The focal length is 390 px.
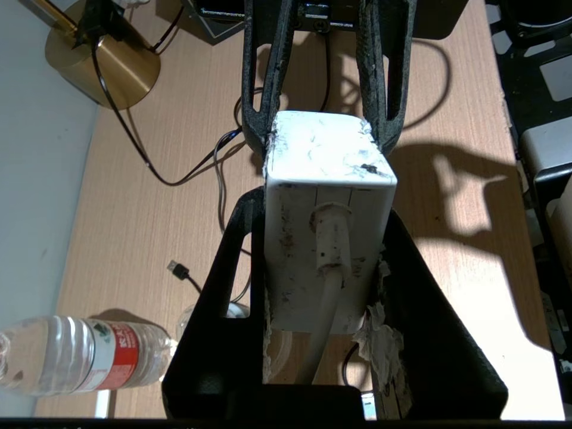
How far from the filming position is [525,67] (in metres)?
0.47

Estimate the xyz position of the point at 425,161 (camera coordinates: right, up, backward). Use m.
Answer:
(0.144, 0.056, -0.405)

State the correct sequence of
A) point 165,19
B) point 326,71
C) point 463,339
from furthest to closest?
1. point 165,19
2. point 326,71
3. point 463,339

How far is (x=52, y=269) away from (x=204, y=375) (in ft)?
1.91

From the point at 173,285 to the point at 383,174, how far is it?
16.78 inches

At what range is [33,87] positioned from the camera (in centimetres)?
54.1

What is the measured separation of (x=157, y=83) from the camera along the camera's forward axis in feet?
1.99

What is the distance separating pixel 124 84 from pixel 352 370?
50.0cm

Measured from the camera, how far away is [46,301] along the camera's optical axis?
0.54 metres

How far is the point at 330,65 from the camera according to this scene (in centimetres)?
49.0

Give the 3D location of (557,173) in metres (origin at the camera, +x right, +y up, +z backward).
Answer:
(0.290, 0.043, -0.416)

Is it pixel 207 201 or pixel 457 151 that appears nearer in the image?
pixel 457 151

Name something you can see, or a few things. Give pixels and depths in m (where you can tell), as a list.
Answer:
- adapter (326,239): 0.083 m
- thin USB-tipped cable (179,271)
- white cord (332,280)

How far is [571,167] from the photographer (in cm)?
41.1

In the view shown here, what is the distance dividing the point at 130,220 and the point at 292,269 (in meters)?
0.49

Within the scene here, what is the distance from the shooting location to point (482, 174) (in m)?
0.38

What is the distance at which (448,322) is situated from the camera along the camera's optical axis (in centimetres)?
7.8
